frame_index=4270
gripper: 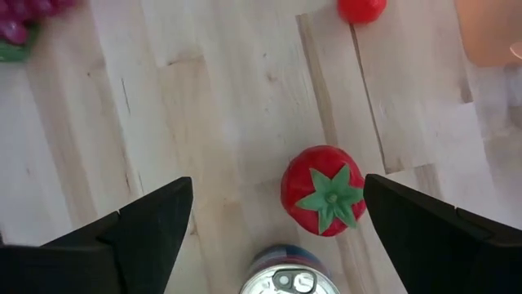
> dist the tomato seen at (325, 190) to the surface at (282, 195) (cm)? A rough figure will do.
3 cm
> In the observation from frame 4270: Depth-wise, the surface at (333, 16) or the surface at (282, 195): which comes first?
the surface at (282, 195)
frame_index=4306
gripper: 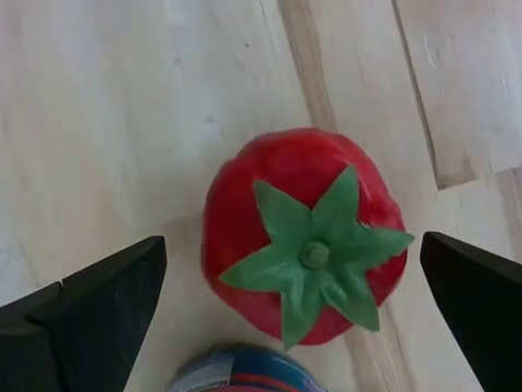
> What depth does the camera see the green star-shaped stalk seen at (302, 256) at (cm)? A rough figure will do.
9 cm
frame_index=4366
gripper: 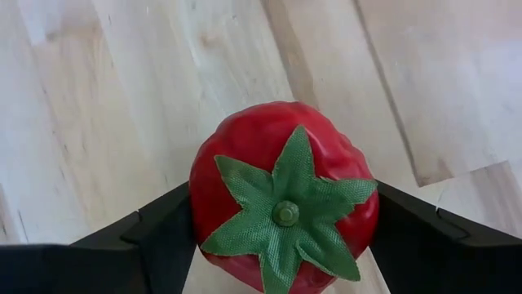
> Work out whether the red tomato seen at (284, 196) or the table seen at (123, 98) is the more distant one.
the table
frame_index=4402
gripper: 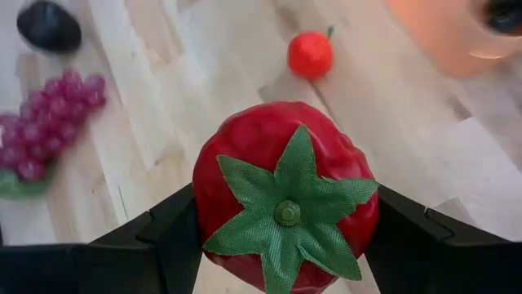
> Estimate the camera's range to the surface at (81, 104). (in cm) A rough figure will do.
27 cm
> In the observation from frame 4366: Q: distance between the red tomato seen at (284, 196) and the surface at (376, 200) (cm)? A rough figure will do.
3 cm
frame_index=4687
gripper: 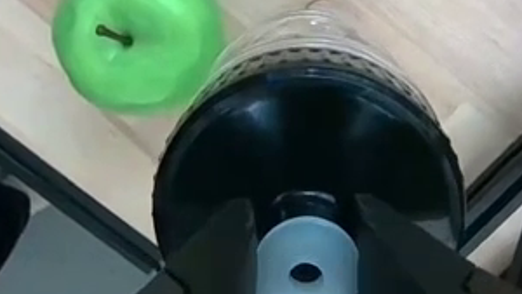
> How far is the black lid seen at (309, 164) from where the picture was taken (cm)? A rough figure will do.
12 cm
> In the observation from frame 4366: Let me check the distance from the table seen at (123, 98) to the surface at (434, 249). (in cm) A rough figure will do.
15 cm
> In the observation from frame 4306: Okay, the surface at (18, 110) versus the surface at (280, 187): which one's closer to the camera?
the surface at (280, 187)
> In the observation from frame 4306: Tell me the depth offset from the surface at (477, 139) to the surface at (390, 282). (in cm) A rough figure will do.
-5 cm
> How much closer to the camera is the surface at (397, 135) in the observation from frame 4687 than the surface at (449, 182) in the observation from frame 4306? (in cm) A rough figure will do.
3 cm
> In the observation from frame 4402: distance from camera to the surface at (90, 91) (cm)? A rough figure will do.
27 cm
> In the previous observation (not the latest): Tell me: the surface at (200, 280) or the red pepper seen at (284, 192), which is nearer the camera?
the red pepper seen at (284, 192)
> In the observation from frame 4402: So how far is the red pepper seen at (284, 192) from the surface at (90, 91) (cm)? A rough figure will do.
28 cm
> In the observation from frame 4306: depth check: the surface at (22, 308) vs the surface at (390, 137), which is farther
the surface at (390, 137)
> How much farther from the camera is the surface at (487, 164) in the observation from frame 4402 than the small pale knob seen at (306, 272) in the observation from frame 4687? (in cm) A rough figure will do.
8 cm
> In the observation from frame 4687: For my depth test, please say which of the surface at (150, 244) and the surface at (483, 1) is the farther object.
the surface at (150, 244)
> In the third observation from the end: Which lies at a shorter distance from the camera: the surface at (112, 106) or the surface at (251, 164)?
the surface at (251, 164)
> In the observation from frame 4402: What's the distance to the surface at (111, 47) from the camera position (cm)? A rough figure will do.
30 cm
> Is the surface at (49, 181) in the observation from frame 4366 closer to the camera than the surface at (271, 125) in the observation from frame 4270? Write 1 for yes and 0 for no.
1
